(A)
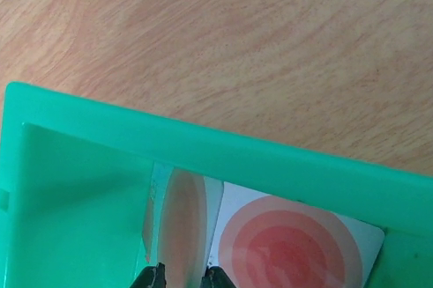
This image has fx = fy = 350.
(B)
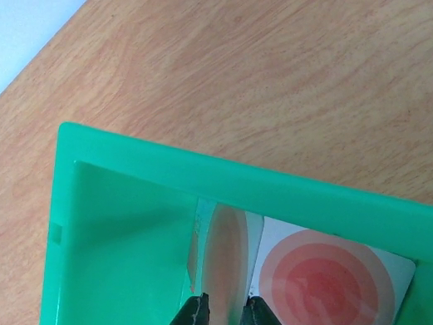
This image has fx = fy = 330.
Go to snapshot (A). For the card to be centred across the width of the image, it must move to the left.
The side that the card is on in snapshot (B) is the right.
